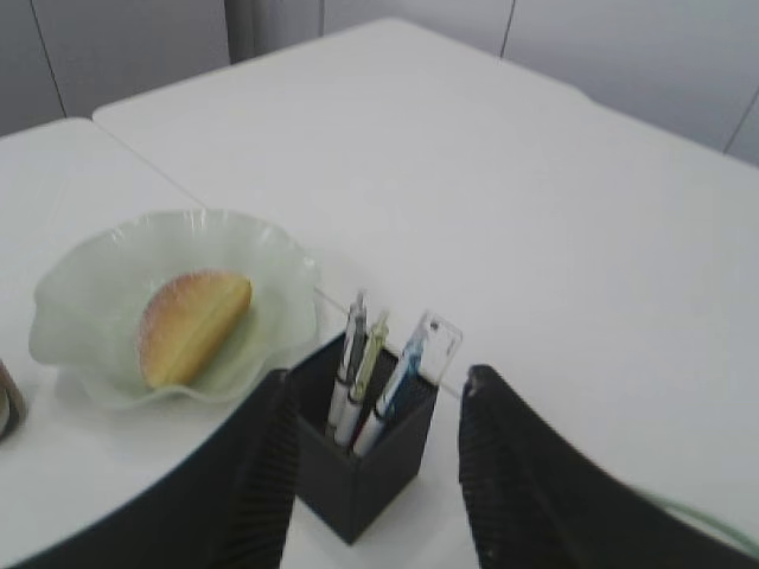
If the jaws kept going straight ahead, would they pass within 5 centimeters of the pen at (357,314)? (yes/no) no
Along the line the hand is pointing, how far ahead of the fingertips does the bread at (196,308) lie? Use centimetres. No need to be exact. I'd say 29 centimeters.
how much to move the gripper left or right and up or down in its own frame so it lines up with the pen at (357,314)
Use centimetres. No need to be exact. To line the gripper up with the pen at (357,314) in its own frame, it should move 1 centimeter left and 11 centimeters down.
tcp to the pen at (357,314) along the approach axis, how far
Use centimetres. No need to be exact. Something like 22 centimeters.
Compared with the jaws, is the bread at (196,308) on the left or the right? Left, that's it.
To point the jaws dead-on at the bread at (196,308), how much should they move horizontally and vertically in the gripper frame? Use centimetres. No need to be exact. Move the gripper 13 centimeters left and 14 centimeters down.
